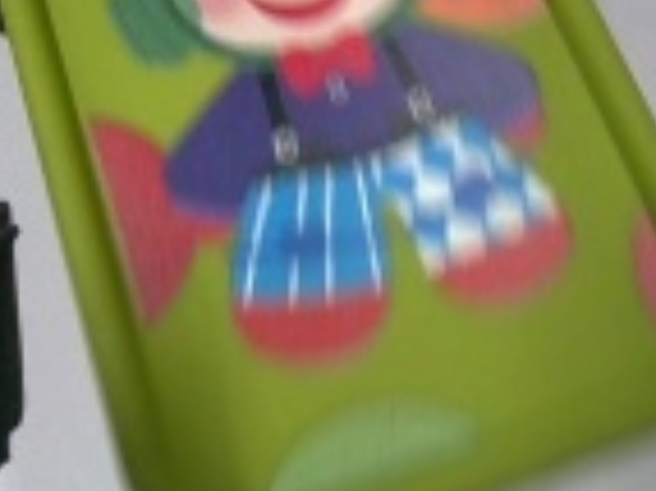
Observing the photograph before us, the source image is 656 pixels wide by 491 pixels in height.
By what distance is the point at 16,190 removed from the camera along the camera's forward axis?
195 mm

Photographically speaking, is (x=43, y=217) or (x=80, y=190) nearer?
(x=80, y=190)

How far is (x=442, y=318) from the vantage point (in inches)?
4.54

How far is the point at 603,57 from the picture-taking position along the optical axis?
0.12 metres

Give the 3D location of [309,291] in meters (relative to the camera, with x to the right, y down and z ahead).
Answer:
(-0.002, 0.005, 0.116)

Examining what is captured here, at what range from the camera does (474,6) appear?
0.421ft

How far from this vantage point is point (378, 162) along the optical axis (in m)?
0.12

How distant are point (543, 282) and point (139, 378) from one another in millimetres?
47

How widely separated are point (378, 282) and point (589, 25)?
0.143 feet

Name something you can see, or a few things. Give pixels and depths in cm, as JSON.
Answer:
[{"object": "green case", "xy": [341, 84], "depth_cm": 12.5}]

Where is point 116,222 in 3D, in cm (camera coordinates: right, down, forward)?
(-2.5, -0.3, 11.9)

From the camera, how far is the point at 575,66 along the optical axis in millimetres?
126

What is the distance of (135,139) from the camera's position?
0.12m

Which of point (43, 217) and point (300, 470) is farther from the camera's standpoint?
point (43, 217)

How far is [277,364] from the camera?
0.11 m

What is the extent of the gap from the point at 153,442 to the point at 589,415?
0.158 ft

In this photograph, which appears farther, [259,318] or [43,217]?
[43,217]
